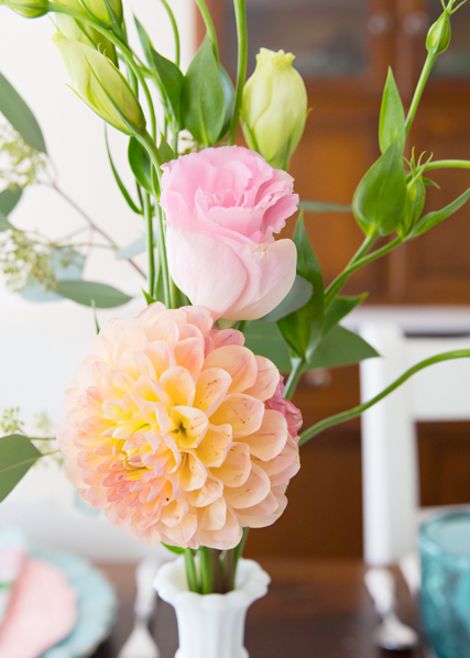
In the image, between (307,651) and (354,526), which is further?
(354,526)

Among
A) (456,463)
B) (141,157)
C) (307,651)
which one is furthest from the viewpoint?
(456,463)

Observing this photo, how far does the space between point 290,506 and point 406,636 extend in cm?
136

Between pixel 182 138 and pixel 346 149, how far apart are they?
195 cm

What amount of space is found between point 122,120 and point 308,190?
1986 mm

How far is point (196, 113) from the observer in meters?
0.35

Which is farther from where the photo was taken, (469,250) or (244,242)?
(469,250)

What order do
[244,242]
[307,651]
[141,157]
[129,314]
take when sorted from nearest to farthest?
[244,242]
[141,157]
[307,651]
[129,314]

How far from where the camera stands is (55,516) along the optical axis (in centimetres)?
99

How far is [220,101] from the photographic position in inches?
13.8

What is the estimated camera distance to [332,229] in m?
2.30

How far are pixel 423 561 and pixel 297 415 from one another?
1.13ft

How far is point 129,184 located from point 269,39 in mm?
562

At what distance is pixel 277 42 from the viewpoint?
7.78ft

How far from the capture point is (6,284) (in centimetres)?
41

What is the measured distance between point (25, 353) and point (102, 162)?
1.50 metres

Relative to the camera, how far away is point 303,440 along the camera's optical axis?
366mm

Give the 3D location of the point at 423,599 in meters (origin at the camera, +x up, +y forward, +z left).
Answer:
(-0.20, 0.61, -0.14)

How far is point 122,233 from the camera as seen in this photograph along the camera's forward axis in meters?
2.64

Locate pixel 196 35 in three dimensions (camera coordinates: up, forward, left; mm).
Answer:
(803, 2324, 106)

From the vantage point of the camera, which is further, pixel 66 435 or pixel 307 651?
pixel 307 651

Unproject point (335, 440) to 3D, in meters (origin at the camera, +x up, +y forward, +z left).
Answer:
(-0.27, 2.06, -0.24)

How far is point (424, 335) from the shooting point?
2226 millimetres
